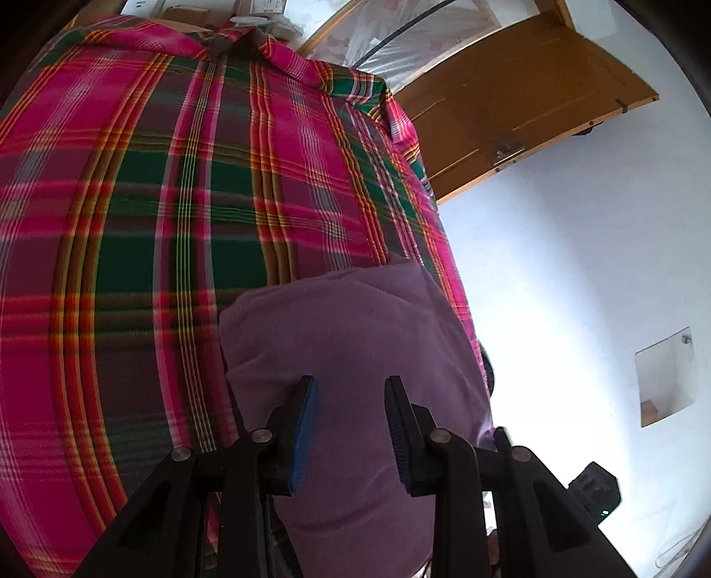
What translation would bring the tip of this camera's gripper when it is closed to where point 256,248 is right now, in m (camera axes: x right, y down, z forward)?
(-0.065, -0.077, 0.042)

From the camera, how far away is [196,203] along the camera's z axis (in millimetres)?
148

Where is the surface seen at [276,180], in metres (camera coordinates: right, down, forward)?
(-0.065, -0.111, 0.205)

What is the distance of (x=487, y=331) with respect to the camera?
1328 mm

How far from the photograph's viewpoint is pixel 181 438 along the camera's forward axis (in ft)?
0.340

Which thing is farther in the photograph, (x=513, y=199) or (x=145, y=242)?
(x=513, y=199)

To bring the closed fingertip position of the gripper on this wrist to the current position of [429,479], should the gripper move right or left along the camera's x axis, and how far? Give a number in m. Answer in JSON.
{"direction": "right", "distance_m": 0.022}

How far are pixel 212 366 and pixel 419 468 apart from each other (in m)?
0.113

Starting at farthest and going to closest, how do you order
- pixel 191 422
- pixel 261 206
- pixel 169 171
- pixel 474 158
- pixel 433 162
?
pixel 433 162, pixel 474 158, pixel 261 206, pixel 169 171, pixel 191 422

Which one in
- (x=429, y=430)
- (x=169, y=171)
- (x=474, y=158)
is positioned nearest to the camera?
(x=429, y=430)

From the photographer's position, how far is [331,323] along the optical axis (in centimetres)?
15.2

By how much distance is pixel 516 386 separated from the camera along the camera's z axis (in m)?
1.210

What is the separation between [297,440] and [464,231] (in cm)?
151.2

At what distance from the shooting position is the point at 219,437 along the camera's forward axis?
0.386ft

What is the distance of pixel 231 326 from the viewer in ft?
0.445

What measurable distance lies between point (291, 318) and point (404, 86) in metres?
2.025

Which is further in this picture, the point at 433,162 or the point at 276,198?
the point at 433,162

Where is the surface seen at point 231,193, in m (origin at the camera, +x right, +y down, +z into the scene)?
(-0.088, -0.086, 0.171)

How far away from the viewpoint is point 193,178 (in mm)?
149

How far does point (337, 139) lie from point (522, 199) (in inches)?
49.07

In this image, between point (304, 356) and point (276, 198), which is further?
point (276, 198)

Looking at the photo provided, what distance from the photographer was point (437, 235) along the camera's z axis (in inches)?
16.32

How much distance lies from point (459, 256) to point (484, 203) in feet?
1.095

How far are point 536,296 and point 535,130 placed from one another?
0.803 m

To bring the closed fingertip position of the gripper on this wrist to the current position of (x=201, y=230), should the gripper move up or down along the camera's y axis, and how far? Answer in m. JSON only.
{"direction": "up", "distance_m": 0.086}

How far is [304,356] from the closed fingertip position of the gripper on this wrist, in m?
0.029

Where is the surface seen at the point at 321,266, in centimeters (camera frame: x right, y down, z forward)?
(-2.5, -3.5, 21.0)
